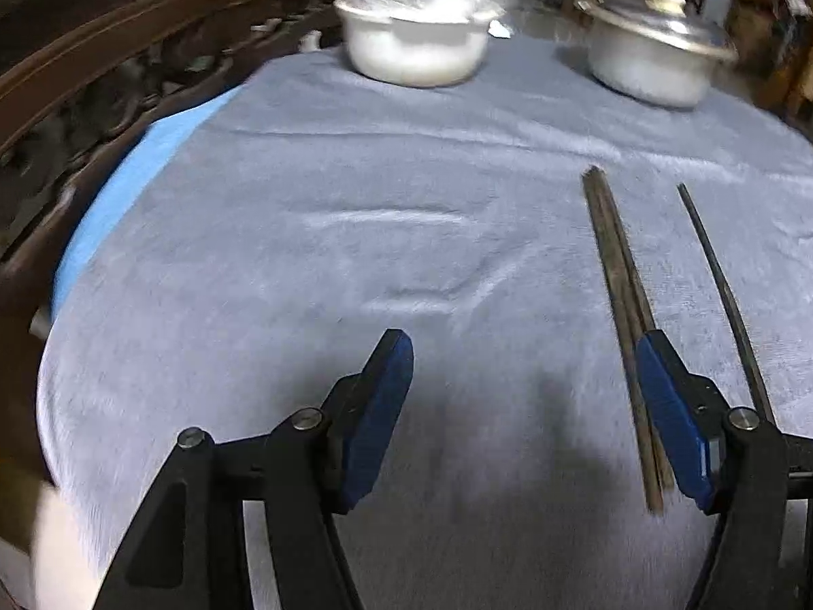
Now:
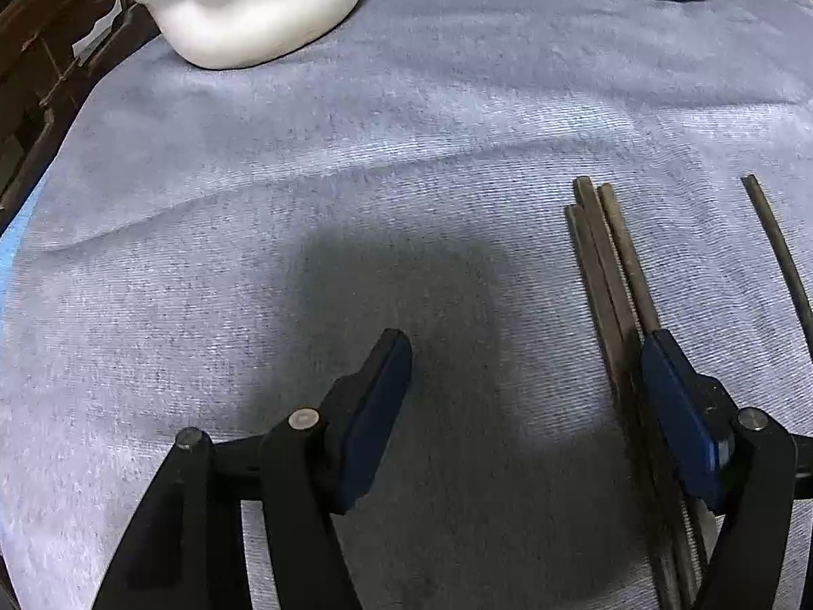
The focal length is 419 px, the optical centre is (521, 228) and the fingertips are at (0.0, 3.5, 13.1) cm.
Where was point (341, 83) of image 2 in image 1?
[464, 106]
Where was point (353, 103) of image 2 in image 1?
[473, 115]
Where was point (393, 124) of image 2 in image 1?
[496, 129]
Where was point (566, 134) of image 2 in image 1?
[584, 152]
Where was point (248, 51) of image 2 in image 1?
[409, 77]
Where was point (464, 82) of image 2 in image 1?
[535, 120]
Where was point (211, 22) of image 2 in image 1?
[398, 51]
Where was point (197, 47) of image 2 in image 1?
[376, 62]
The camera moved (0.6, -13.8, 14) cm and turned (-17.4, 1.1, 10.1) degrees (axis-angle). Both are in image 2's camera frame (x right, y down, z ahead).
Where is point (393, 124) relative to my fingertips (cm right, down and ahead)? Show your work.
In image 1: (496, 129)
Lens distortion: small
Without the rotation = (496, 129) rotated by (17.4, -1.1, -10.1) degrees = (453, -12)
Parallax in y = -12 - 124 = -136 px
Pixels from centre = -12 - 228 = -240 px
Depth = (focal length * move down - pixels from centre * move ahead) / parallax = (419 * (-13.8) - (-240) * 14) / (-136) = (-5782.2 - (-3360)) / (-136) = -2422.2 / (-136) = 17.8 cm
Right of the camera ≈ -5.7 cm
Down from the camera ≈ -4.7 cm
Offset = (right, down, depth) - fingertips = (-5.7, -4.7, 17.8) - (0.0, 3.5, 13.1) = (-5.7, -8.2, 4.7) cm
Between the fingers? no
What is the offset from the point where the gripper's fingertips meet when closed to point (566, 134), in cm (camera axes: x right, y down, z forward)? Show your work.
In image 1: (584, 152)
Lens distortion: small
Without the rotation = (584, 152) rotated by (17.4, -1.1, -10.1) degrees = (555, -2)
Parallax in y = -2 - 134 = -136 px
Pixels from centre = -2 - 228 = -230 px
Depth = (focal length * move down - pixels from centre * move ahead) / parallax = (419 * (-13.8) - (-230) * 14) / (-136) = (-5782.2 - (-3220)) / (-136) = -2562.2 / (-136) = 18.8 cm
Right of the camera = (x - centre x) * depth / focal length = (566 - 521) * 18.8 / 419 = 2.0 cm
Down from the camera = (y - centre y) * depth / focal length = (134 - 228) * 18.8 / 419 = -4.2 cm
Offset = (right, down, depth) - fingertips = (2.0, -4.2, 18.8) - (0.0, 3.5, 13.1) = (2.0, -7.7, 5.7) cm
Between the fingers? no
